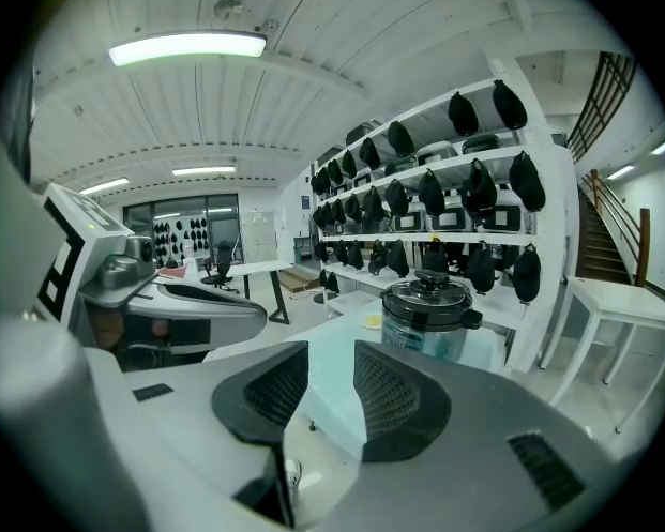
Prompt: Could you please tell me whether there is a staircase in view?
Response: Yes, there is a staircase on the right side of the photo.

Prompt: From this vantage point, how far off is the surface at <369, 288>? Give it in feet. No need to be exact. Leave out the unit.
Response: 8

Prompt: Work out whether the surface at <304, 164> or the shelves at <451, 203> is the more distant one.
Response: surface at <304, 164>

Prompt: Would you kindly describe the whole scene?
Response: This is a wide, fisheye view of a bright indoor workspace with a white ceiling and strip lights, seen past a pair of dark gripper jaws. A tall white shelving unit with many black bags hanging from it stands to the right of centre, with a staircase beyond it. There are also white tables, an office chair and another robotic-looking machine on the left.

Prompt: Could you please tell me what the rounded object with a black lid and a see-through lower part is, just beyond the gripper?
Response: It looks like a cooker or pot.

